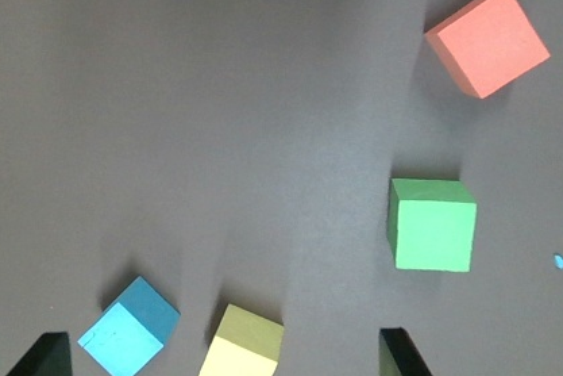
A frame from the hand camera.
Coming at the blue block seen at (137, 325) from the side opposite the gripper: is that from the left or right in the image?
left
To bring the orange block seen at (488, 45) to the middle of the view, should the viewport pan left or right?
right
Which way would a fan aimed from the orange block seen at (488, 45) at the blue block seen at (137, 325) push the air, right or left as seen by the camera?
left
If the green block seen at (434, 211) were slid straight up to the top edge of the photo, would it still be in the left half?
no
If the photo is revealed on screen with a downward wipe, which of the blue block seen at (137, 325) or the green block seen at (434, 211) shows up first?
the green block
